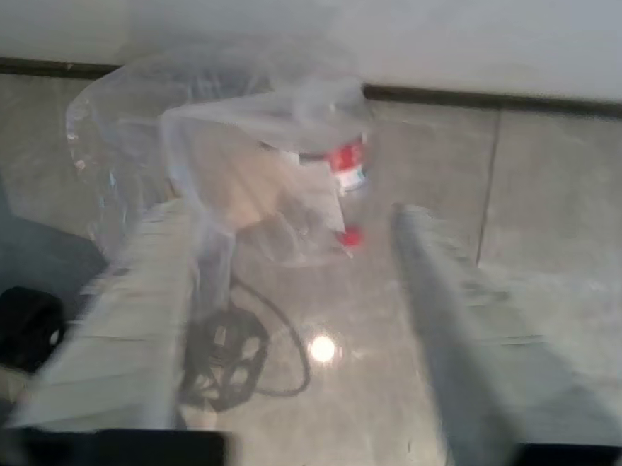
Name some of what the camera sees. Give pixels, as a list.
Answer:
- trash bag [241, 162]

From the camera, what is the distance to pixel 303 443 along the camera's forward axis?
679 mm

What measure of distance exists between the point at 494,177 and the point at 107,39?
521 millimetres

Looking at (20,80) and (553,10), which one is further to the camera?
(20,80)

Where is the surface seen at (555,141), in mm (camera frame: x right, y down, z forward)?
(325, -123, 663)

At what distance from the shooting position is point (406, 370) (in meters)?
0.678

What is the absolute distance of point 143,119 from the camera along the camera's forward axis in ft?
1.980

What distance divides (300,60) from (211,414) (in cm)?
50.6

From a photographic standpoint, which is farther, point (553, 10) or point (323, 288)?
point (323, 288)

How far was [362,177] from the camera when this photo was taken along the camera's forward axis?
25.68 inches

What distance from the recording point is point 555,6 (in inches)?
14.12

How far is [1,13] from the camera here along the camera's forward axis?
16.27 inches

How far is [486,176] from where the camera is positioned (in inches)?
26.05

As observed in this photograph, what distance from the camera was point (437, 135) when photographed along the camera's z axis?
25.76 inches

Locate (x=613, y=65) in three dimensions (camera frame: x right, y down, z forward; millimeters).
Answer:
(291, -163, 485)

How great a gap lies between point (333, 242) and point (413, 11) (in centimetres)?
33.6

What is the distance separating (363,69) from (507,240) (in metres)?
0.313

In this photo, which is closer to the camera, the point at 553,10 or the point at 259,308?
the point at 553,10
